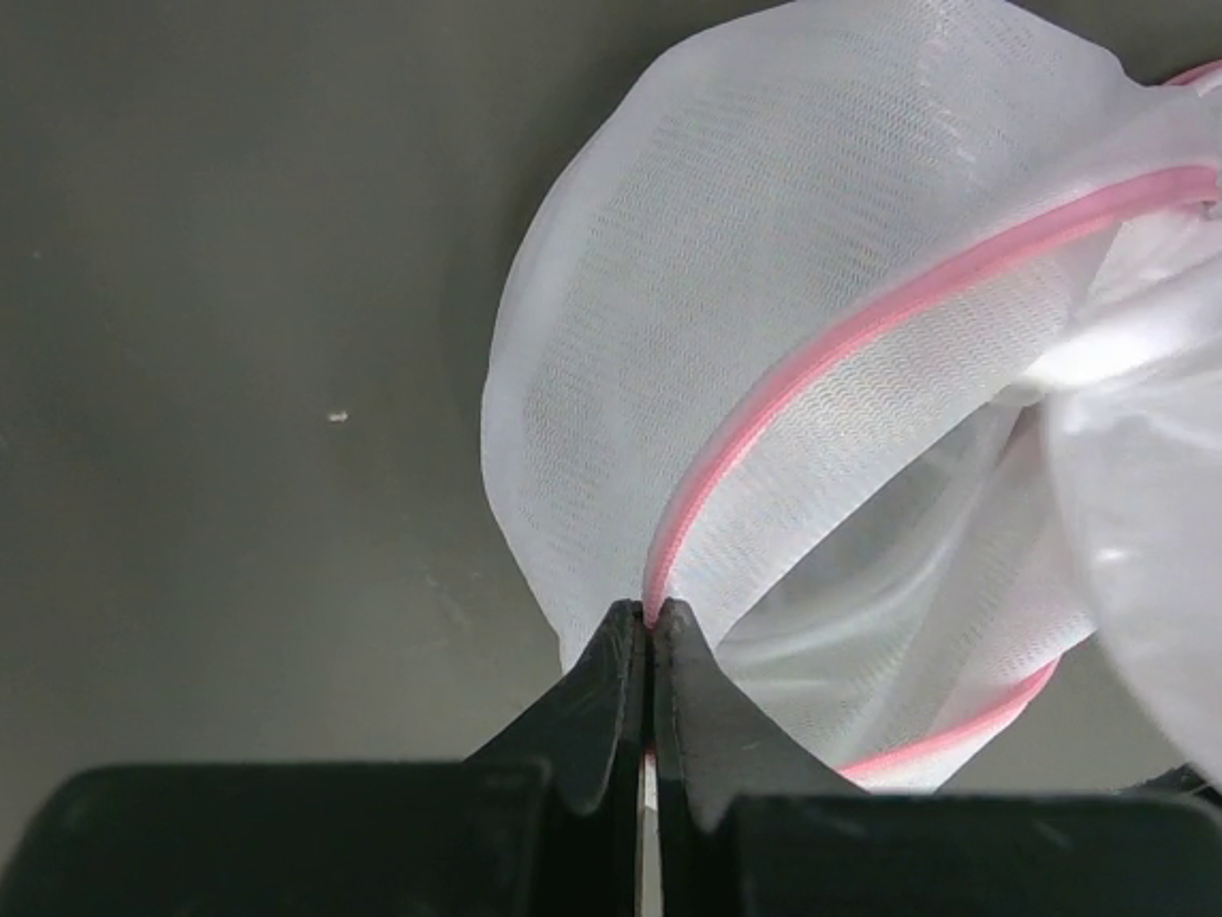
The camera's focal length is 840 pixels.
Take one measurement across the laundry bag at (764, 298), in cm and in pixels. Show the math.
Real size ≈ 13.4 cm
Endpoints: (541, 207), (1115, 441)
Apparent size = sqrt((1115 - 541)^2 + (441 - 207)^2) = 620 px
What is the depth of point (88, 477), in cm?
18.3
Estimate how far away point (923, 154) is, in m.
0.144
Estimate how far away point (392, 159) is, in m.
0.184
